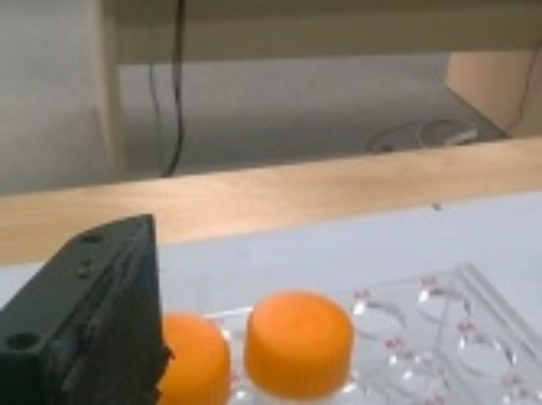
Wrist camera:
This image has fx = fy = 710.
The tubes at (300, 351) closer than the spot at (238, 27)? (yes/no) Yes.
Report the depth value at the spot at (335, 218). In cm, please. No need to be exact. 43
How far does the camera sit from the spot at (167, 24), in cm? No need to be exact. 148
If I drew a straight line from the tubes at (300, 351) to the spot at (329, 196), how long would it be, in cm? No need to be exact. 33
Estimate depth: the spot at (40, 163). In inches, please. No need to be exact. 73
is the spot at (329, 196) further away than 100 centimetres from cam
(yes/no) No.
